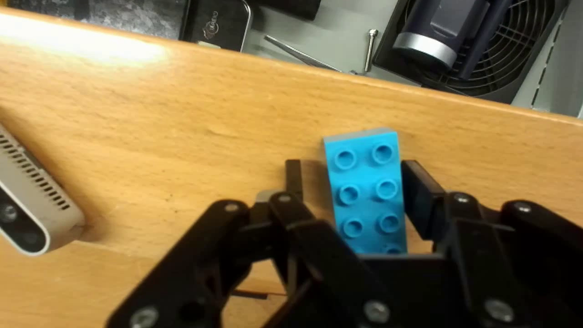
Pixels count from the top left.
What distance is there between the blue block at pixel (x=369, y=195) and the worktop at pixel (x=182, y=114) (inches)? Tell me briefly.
Looks like 4.1 inches.
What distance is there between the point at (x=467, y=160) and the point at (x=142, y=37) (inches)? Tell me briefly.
Looks like 7.1 inches.
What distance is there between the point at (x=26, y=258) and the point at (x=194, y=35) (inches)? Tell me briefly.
Looks like 8.3 inches.
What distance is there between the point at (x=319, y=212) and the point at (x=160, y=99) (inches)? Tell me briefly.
Looks like 4.1 inches.
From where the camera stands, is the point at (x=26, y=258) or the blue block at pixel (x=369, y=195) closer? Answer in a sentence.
The blue block at pixel (x=369, y=195) is in front.
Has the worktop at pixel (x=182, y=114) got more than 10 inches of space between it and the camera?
nope
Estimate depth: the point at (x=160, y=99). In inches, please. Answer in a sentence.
The camera is 6.8 inches from the point at (x=160, y=99).
